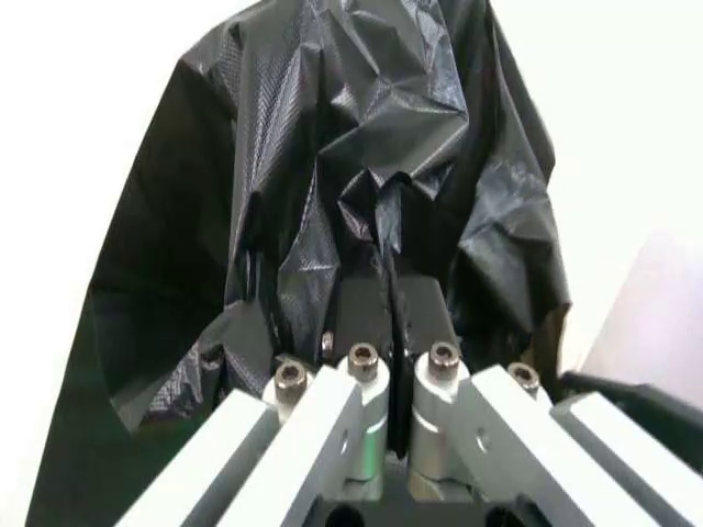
est. distance the surface at 36,378 to the surface at 129,75:
16.9 centimetres
distance from camera to the surface at 36,378:
23.7 centimetres
direct distance the surface at 47,210–the surface at 65,56:
6.6 centimetres
distance between the surface at 58,311 and the surface at 642,278:
68.2 centimetres
camera range to the surface at 47,210:
20.1 centimetres
shallower of the surface at 129,75 and the surface at 58,311:
The surface at 129,75
